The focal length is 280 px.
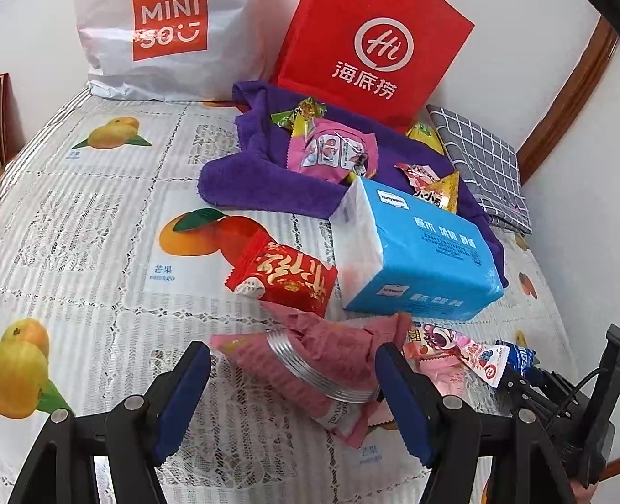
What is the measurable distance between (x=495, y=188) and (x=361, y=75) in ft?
1.20

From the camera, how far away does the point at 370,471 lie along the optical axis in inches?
5.08

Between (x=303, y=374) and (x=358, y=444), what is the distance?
6.4 cm

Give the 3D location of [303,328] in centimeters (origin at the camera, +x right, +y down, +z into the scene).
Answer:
(-0.3, 3.5, 12.6)

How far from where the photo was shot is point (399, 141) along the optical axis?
16.02 inches

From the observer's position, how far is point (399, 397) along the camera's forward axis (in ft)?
0.27

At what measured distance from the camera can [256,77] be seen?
0.33 m

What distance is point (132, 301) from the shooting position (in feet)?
0.46

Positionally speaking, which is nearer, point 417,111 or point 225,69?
point 225,69

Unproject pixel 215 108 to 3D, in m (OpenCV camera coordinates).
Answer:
(-0.117, -0.186, 0.312)

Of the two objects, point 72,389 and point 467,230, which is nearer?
point 72,389

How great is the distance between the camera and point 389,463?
13.6 cm

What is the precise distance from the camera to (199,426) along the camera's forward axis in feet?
0.38

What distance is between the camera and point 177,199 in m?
0.20

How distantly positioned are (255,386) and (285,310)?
0.05 meters

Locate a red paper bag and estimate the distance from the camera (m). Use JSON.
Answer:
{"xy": [370, 43], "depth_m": 0.294}

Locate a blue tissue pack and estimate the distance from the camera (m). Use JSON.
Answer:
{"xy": [416, 248], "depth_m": 0.181}

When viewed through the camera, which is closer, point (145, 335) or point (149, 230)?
point (145, 335)

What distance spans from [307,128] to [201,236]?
5.83 inches

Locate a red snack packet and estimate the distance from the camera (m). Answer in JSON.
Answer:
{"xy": [281, 273], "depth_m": 0.171}

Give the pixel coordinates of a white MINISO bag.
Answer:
(169, 29)

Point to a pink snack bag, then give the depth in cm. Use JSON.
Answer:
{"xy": [316, 363], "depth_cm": 11.4}

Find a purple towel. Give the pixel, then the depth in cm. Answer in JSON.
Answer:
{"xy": [251, 180], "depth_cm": 20.5}
